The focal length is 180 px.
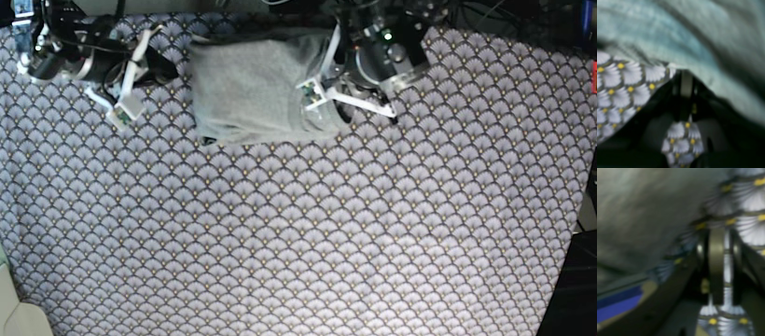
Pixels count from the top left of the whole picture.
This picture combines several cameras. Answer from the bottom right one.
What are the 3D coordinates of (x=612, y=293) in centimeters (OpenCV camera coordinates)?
(-11.3, 7.2, 35.0)

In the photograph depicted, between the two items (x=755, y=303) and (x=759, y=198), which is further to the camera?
(x=759, y=198)

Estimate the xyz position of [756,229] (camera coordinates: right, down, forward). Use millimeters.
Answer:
(59, -18, 134)

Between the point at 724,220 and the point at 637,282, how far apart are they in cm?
28.0

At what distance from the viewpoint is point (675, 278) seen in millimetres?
82

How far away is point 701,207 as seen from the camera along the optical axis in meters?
0.156

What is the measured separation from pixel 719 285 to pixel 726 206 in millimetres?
76

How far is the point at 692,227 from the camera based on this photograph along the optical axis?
162mm

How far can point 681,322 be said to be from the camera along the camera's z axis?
2.85 inches

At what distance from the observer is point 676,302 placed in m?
0.067

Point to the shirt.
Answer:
(605,197)

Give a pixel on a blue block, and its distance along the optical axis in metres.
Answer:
(600,309), 0.323 metres

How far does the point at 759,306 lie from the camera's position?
0.070 meters

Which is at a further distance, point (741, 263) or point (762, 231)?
point (762, 231)

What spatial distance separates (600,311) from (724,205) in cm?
27.6

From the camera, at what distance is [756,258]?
3.31 inches

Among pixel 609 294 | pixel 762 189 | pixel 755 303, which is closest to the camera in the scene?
pixel 755 303

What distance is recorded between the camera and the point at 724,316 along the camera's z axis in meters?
0.154

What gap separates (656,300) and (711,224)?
0.324 feet
